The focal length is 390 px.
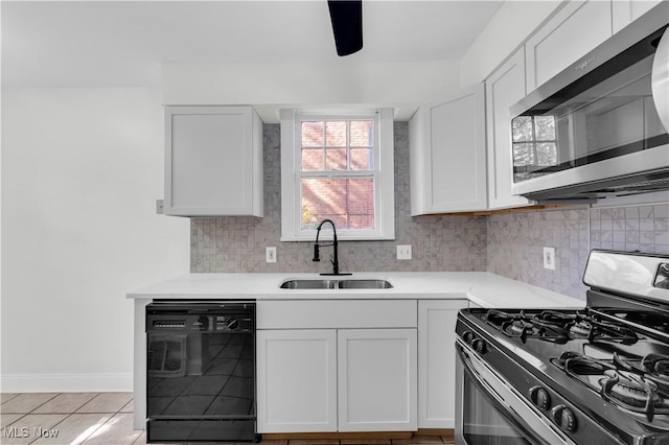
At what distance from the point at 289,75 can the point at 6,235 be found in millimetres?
2415

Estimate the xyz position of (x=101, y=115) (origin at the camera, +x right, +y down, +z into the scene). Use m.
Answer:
(-1.73, -0.80, 2.92)

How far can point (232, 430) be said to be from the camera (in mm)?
2051

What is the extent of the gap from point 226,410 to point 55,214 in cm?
202

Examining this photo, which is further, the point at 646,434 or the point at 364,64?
the point at 364,64

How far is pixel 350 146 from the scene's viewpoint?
2.85 m

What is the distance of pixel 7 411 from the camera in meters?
2.57

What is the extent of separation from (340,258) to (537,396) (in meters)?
1.99

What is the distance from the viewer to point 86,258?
2922 mm

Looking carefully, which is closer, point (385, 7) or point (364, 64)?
point (385, 7)

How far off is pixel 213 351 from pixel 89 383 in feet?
5.03

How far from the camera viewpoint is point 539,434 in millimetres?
861

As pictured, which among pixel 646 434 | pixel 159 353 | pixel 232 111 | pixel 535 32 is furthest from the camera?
pixel 232 111

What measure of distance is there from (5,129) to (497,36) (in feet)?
11.1

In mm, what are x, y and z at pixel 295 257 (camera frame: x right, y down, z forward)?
(-282, 252, 2822)

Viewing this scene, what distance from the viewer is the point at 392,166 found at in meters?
2.79

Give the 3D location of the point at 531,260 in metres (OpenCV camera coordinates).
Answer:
(1.10, 0.21, 2.19)

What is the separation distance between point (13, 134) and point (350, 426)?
10.3 feet

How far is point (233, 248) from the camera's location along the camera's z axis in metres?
2.81

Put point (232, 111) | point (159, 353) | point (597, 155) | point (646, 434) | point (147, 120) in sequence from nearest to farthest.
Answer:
point (646, 434) → point (597, 155) → point (159, 353) → point (232, 111) → point (147, 120)

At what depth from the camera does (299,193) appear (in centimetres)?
282

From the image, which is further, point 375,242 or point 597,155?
point 375,242

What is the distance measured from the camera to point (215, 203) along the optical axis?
2.46 metres
